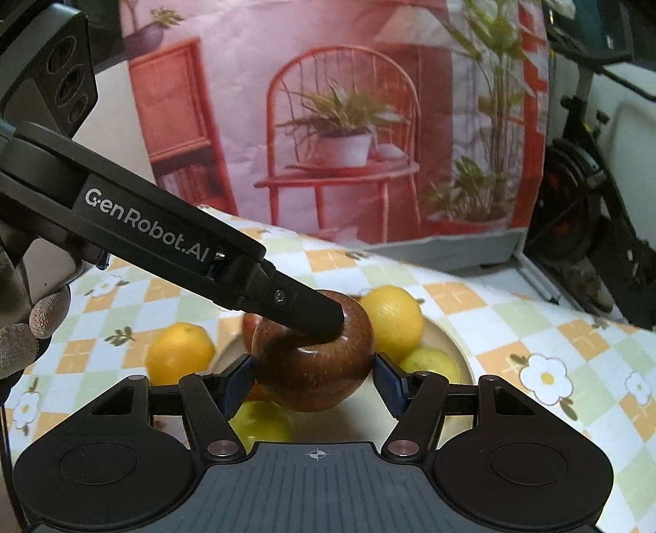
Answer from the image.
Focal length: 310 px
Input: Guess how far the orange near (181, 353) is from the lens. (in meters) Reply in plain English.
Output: Measured from the camera, the orange near (181, 353) is 0.210 meters away.
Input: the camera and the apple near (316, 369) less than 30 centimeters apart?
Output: yes
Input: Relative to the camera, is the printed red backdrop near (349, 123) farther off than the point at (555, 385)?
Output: yes
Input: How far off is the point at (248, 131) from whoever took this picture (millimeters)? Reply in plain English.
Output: In this image, the depth of the point at (248, 131) is roughly 693 millimeters.
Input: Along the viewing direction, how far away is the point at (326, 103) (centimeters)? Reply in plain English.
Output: From where the picture was taken, the point at (326, 103) is about 67.2 centimeters away.
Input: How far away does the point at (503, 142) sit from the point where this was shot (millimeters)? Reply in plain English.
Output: The point at (503, 142) has a depth from the camera of 748 millimeters.
